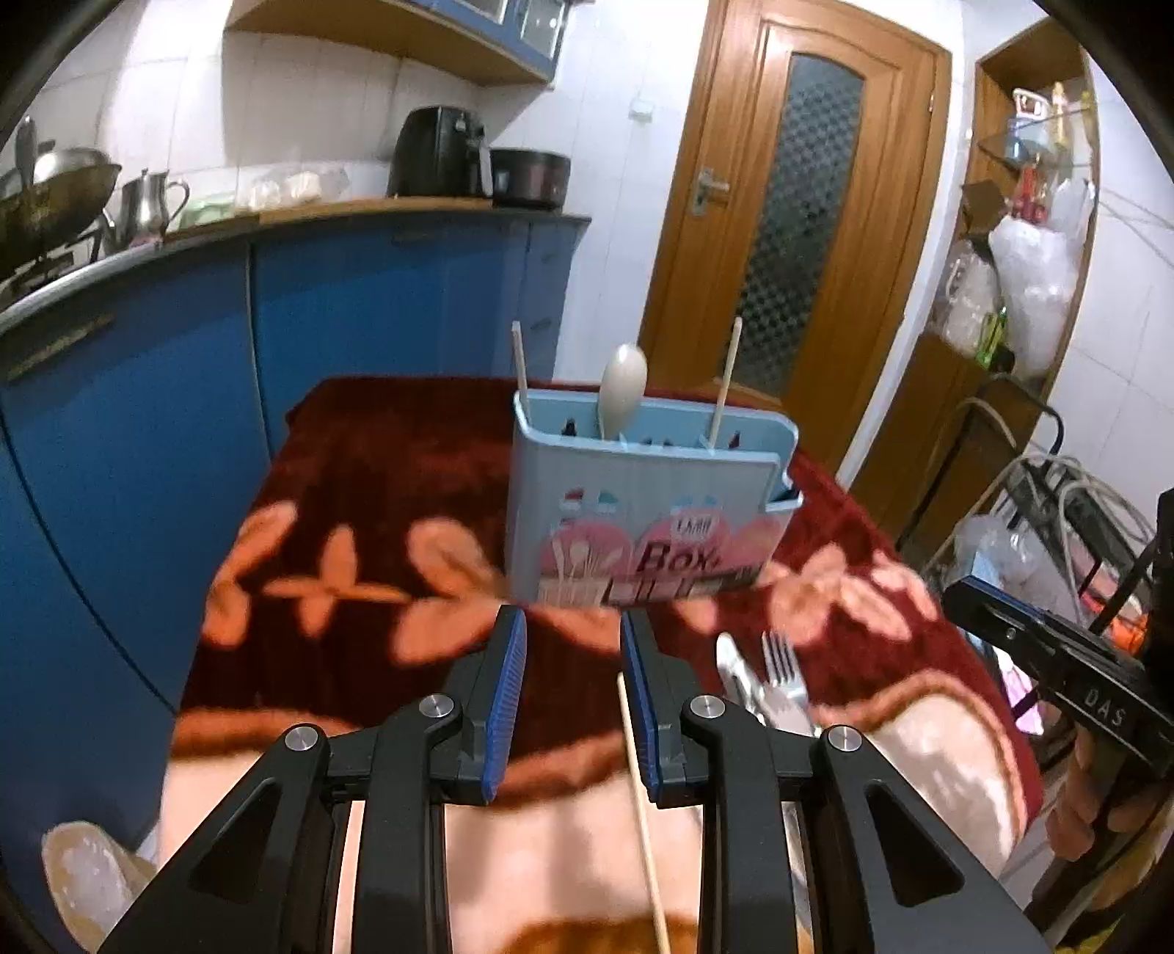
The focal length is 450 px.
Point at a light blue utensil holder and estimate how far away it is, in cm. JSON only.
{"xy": [650, 514], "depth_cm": 24.2}
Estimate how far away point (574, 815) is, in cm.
16.9
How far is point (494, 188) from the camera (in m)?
1.126
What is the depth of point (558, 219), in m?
1.179
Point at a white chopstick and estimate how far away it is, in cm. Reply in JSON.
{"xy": [646, 839], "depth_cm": 16.1}
